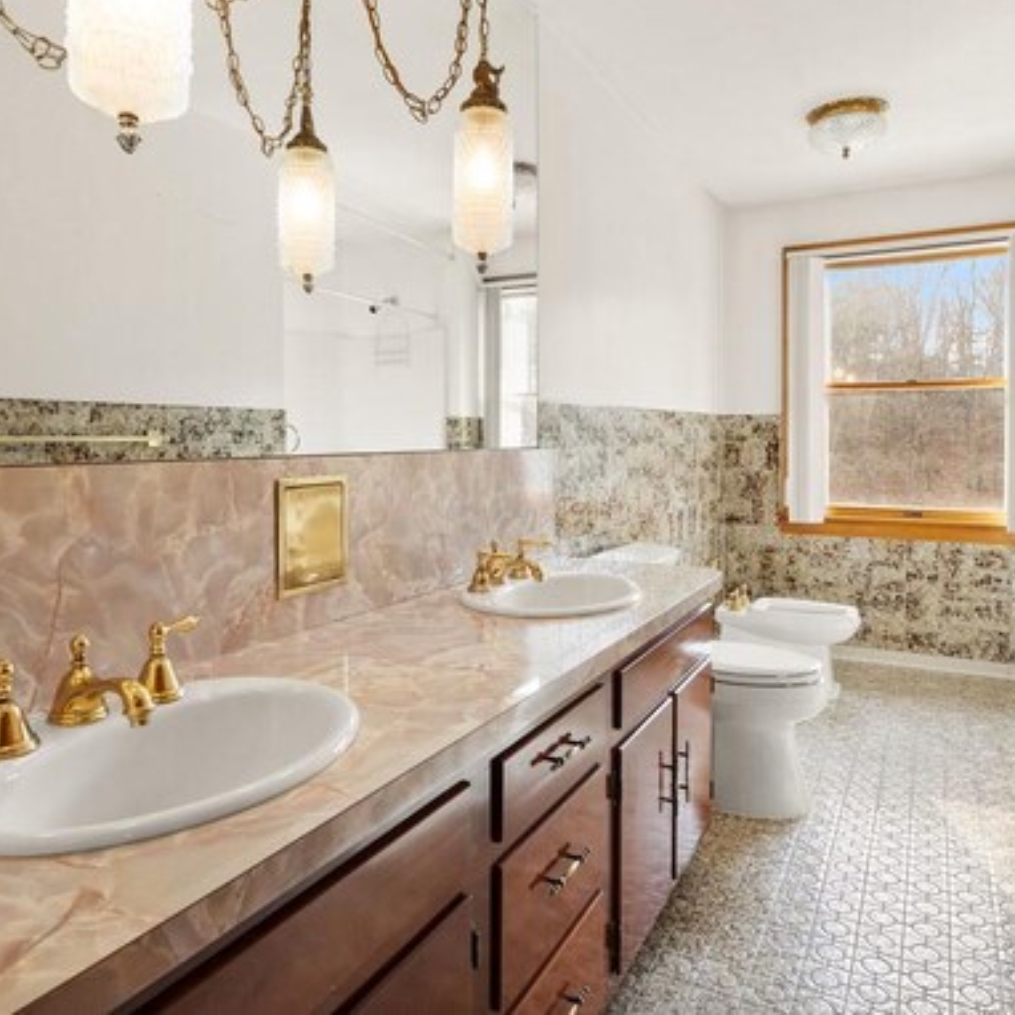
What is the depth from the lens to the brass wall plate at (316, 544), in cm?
151.3
